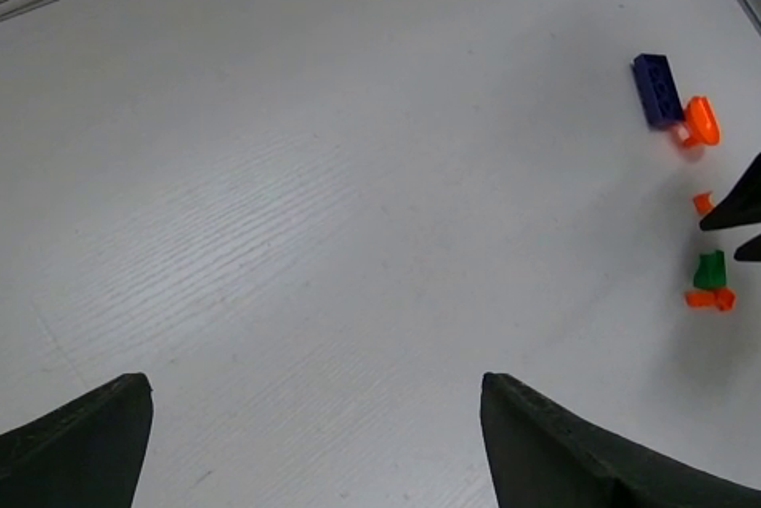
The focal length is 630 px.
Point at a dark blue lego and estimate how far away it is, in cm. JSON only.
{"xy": [654, 77], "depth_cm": 53.8}
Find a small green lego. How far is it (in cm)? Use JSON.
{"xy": [710, 276], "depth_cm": 51.3}
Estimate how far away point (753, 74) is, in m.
0.62
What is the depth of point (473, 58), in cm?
47.7
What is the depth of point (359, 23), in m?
0.44
